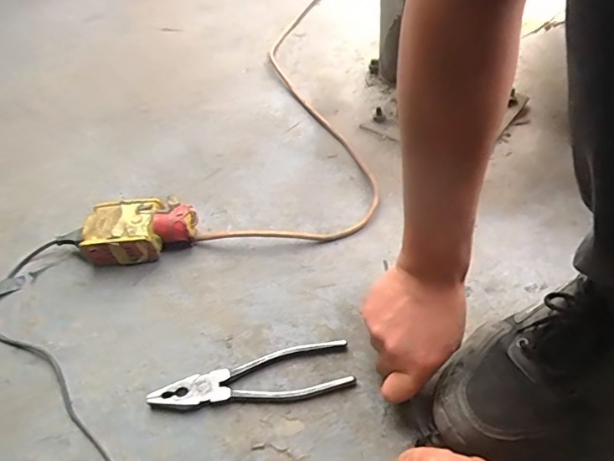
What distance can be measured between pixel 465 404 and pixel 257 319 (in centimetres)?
22.1

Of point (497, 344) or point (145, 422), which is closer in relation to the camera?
point (497, 344)

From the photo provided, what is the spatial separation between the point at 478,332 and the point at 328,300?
15.3 centimetres

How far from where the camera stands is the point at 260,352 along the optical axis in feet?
1.565

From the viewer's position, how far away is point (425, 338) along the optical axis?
0.389 meters

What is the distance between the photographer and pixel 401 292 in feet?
1.312

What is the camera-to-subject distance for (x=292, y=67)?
0.826 m

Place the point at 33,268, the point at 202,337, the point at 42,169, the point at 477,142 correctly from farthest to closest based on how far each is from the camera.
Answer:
the point at 42,169
the point at 33,268
the point at 202,337
the point at 477,142

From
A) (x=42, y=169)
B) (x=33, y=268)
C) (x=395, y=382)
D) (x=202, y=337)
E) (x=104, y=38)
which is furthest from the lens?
(x=104, y=38)

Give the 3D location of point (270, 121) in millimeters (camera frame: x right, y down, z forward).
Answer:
(-55, -167, 725)

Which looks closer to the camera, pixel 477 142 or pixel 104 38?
pixel 477 142

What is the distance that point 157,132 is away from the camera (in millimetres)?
721

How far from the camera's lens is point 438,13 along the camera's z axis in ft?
0.966

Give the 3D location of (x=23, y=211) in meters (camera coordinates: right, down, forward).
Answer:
(-0.378, -0.025, 0.639)

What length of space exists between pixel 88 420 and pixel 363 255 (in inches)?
12.59

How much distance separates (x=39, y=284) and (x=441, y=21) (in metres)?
0.518

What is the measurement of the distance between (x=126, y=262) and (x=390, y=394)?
0.343 metres

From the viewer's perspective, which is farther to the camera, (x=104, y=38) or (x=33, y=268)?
(x=104, y=38)

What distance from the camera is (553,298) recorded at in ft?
1.234

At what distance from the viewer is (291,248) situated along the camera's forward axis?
55.6 cm

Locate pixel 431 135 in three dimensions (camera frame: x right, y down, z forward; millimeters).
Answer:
(86, -65, 325)

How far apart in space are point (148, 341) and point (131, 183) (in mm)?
257

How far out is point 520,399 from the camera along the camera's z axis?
1.208 ft
